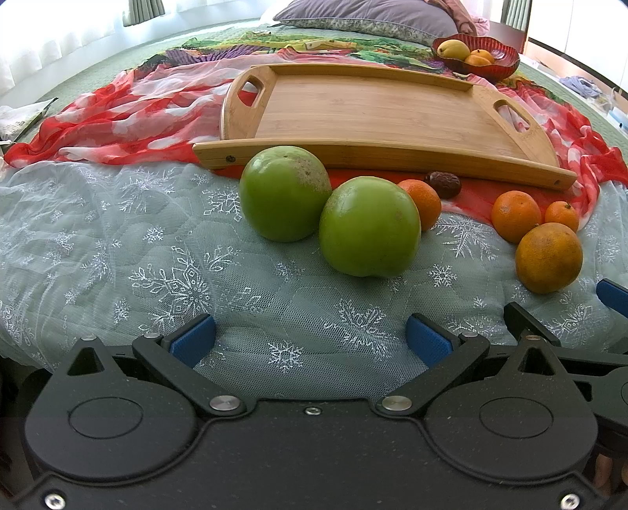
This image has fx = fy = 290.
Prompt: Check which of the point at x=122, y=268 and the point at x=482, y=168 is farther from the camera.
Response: The point at x=482, y=168.

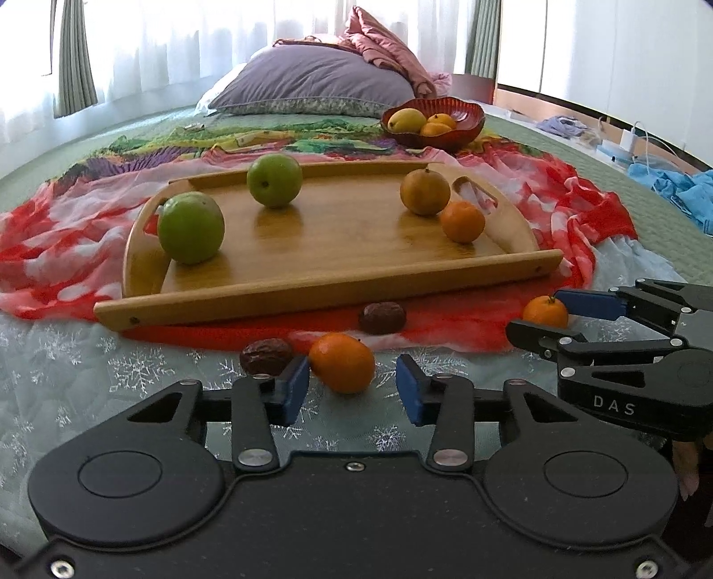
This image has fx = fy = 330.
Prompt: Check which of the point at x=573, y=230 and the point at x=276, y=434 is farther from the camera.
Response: The point at x=573, y=230.

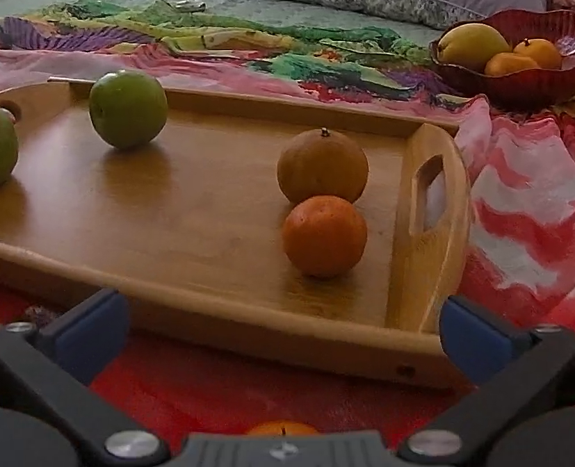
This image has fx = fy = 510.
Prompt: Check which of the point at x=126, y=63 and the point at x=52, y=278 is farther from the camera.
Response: The point at x=126, y=63.

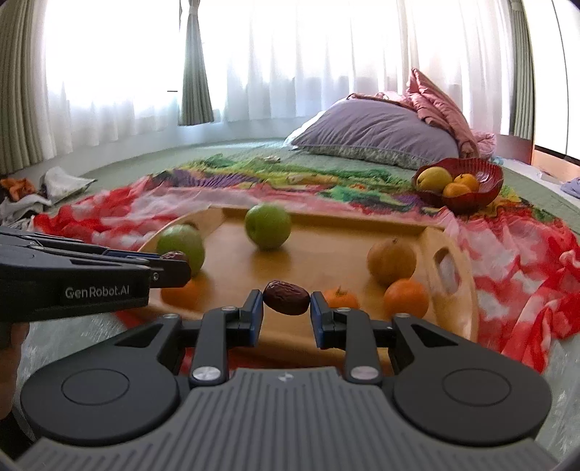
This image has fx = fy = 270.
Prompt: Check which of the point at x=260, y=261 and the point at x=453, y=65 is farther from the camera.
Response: The point at x=453, y=65.

